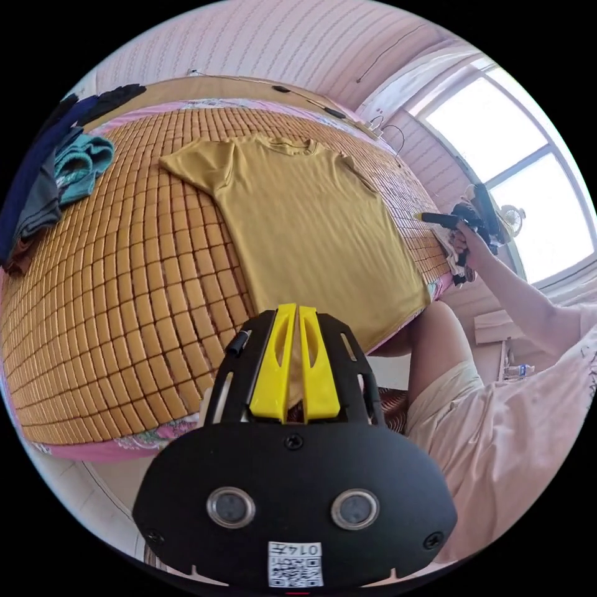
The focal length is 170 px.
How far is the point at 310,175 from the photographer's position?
0.450m

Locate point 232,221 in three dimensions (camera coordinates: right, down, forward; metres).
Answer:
(-0.141, -0.164, 0.312)

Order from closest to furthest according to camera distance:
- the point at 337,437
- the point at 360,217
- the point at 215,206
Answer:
the point at 337,437 < the point at 215,206 < the point at 360,217

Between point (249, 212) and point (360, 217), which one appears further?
point (360, 217)

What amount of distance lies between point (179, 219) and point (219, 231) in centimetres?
9.2

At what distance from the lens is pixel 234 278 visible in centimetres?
29.6

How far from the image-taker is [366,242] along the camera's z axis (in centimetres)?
46.1

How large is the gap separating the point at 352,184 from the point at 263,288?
1.700 ft

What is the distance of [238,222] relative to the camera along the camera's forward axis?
323mm

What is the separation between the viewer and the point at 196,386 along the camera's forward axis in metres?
0.224

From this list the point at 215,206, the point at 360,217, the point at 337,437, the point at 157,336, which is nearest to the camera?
the point at 337,437

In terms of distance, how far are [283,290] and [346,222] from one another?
0.938ft

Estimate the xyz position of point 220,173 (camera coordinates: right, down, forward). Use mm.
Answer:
(-197, -311, 320)

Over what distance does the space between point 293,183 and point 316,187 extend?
0.239ft

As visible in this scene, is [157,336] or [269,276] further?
[269,276]

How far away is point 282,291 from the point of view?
328mm

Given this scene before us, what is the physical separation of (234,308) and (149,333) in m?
0.152

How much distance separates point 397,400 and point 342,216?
23.28 inches

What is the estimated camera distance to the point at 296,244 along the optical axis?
1.198 feet

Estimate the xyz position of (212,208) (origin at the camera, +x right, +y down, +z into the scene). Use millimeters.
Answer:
(-191, -199, 306)

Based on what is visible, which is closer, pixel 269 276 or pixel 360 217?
pixel 269 276

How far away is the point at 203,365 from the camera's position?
0.237 meters

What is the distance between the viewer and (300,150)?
470 mm
